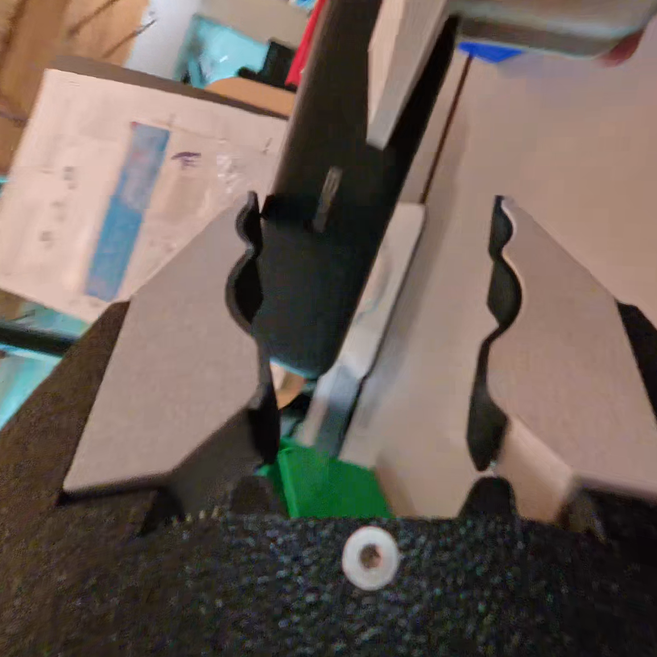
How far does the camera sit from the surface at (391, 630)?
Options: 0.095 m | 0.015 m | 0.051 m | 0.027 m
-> 0.051 m
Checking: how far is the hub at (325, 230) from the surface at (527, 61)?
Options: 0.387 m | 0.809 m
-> 0.387 m
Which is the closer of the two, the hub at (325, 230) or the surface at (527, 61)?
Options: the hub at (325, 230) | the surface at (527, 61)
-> the hub at (325, 230)
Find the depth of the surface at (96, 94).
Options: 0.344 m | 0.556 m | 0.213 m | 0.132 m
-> 0.556 m
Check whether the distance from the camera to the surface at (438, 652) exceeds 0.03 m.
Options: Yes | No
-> Yes
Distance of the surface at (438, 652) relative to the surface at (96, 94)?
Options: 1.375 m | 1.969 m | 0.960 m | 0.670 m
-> 0.670 m
